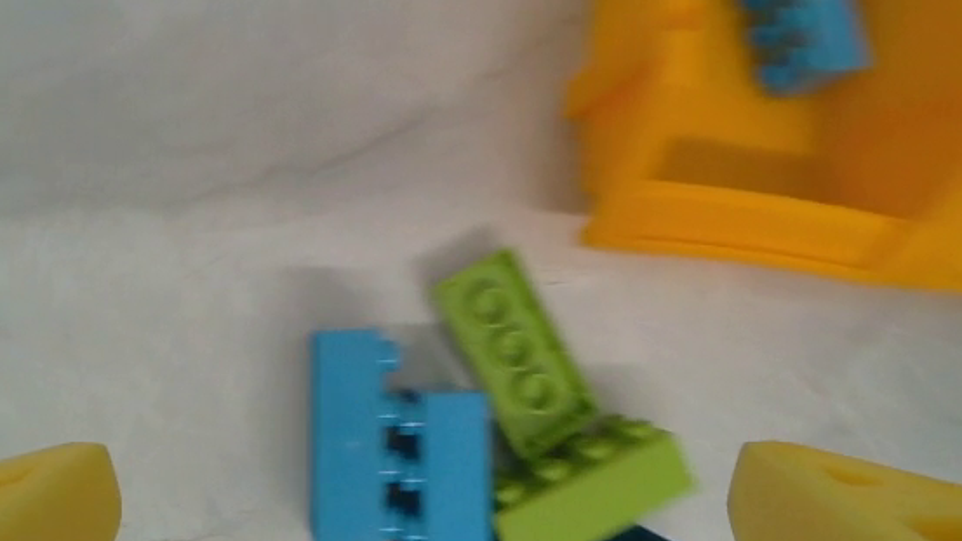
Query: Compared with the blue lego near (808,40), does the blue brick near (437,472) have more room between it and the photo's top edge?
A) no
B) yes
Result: B) yes
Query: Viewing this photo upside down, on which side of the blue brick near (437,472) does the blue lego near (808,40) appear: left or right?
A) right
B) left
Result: B) left
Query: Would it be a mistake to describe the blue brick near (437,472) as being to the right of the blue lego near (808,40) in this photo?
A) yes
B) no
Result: A) yes
